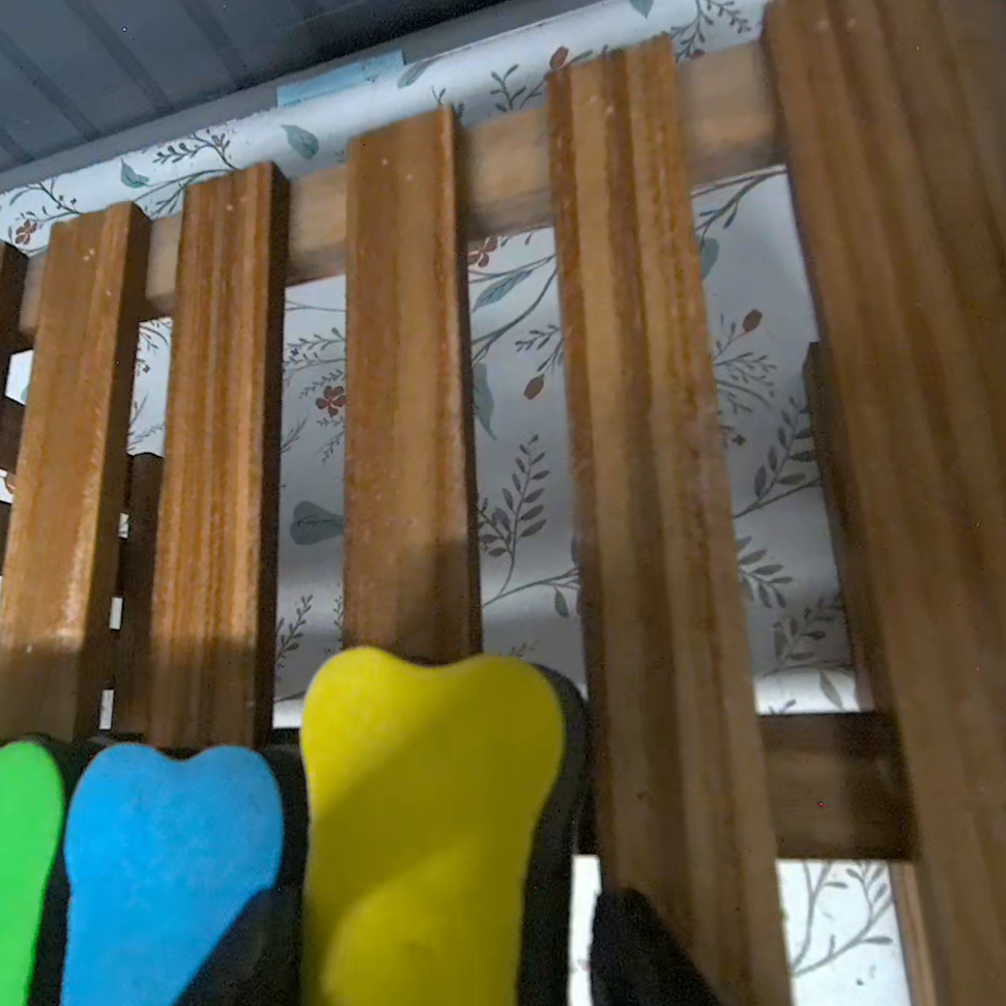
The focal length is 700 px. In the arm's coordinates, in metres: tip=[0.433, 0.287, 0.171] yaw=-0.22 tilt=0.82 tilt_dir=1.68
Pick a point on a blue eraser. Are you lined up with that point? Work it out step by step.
Blue eraser: pixel (159, 887)
Going straight down, the gripper lands at: (457, 926)
Offset right in the picture: about -0.043 m
Offset up in the picture: about 0.003 m
Picture right, in the arm's axes = (cos(yaw), sin(yaw)) = (cos(-0.22), sin(-0.22)) = (0.976, -0.218)
Picture up, in the arm's axes = (-sin(yaw), cos(yaw)) = (0.218, 0.976)
Move = offset right * picture right + offset up * picture up = -0.043 * (0.976, -0.218) + 0.003 * (0.218, 0.976) = (-0.041, 0.012) m
New position = tip + move = (0.433, 0.287) + (-0.041, 0.012) = (0.392, 0.299) m
Distance to move = sqrt((-0.041)^2 + 0.012^2) = 0.043 m
Lined up (within 0.02 m)? 0.043 >= 0.02, so no
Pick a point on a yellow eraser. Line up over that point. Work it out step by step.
Yellow eraser: pixel (417, 887)
Going straight down, the gripper lands at: (457, 926)
Offset right in the picture: about 0.000 m
Offset up in the picture: about 0.006 m
Picture right, in the arm's axes = (cos(yaw), sin(yaw)) = (cos(-0.22), sin(-0.22)) = (0.976, -0.218)
Picture up, in the arm's axes = (-sin(yaw), cos(yaw)) = (0.218, 0.976)
Move = offset right * picture right + offset up * picture up = 0.000 * (0.976, -0.218) + 0.006 * (0.218, 0.976) = (0.001, 0.006) m
New position = tip + move = (0.433, 0.287) + (0.001, 0.006) = (0.434, 0.293) m
Distance to move = sqrt(0.001^2 + 0.006^2) = 0.006 m
Lined up to begin with (within 0.02 m)? 0.006 < 0.02, so yes
